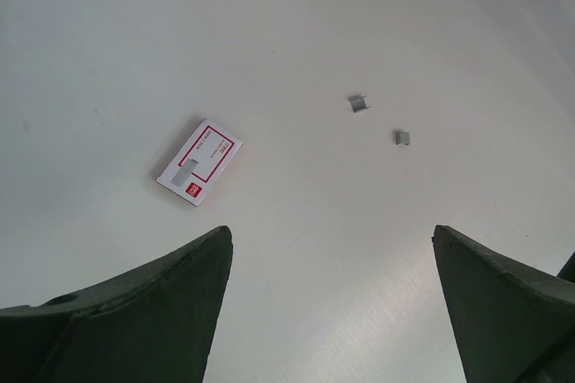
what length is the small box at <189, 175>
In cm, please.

6.8 centimeters

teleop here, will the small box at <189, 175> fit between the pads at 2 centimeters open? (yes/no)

No

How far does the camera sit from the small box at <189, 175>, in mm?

285 millimeters

